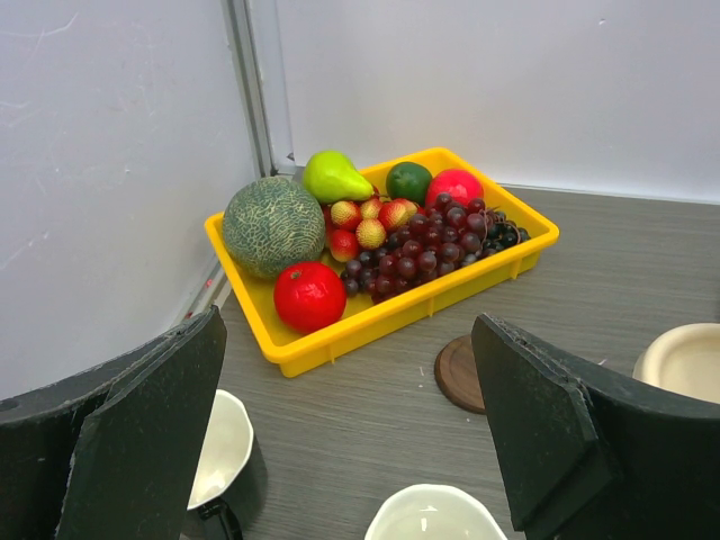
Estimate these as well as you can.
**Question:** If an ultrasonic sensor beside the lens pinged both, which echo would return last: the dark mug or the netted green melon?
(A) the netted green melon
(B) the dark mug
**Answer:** A

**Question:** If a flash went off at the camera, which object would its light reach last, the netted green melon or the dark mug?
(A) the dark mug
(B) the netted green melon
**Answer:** B

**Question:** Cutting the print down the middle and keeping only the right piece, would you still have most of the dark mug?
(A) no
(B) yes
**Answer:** A

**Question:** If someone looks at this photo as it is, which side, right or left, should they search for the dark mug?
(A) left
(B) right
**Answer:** A

